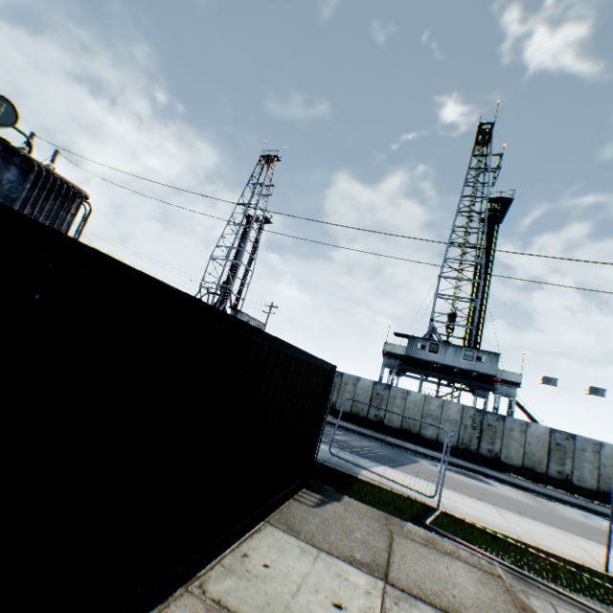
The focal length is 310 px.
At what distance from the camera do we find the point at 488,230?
106ft

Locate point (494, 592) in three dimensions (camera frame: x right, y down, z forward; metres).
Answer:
(3.14, 4.77, 5.11)

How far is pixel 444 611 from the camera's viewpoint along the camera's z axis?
168 inches

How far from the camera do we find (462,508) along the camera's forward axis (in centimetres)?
930

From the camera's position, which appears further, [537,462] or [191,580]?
[537,462]

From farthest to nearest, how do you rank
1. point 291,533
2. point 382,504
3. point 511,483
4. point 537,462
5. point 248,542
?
point 537,462, point 511,483, point 382,504, point 291,533, point 248,542

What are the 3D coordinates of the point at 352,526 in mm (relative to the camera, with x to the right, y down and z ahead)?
(920, 4354, 6070)

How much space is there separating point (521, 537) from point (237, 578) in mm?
8362

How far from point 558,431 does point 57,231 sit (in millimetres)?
25542

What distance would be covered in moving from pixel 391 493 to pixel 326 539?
4.12 m

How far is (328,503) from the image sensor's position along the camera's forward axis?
6852 mm

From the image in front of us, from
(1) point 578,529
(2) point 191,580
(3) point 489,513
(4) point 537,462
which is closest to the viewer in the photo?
(2) point 191,580

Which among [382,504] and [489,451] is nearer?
[382,504]

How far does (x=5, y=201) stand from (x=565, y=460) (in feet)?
94.6

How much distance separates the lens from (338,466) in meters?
10.0

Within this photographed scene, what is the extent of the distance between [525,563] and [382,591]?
4.59 m

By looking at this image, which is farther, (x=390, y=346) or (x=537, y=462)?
(x=390, y=346)

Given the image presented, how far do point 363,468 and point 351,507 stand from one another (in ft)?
10.7

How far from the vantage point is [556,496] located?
15898 mm

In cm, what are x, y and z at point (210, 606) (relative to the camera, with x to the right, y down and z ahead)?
(-103, 320, 327)

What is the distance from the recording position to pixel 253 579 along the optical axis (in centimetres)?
384

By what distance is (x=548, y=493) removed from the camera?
16.1m

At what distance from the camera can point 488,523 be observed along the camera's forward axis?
28.1ft
